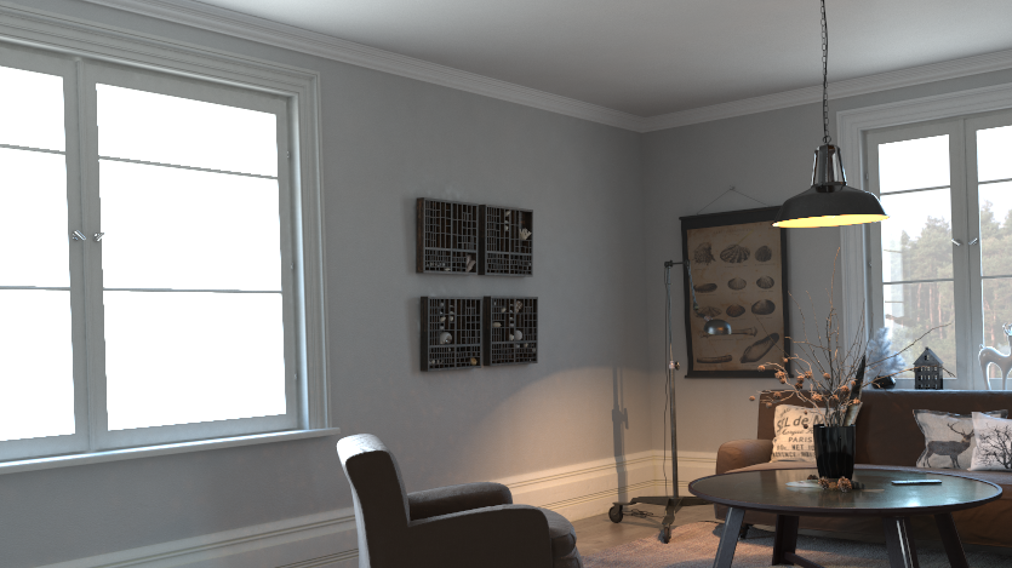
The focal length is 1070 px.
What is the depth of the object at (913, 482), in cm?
476.8
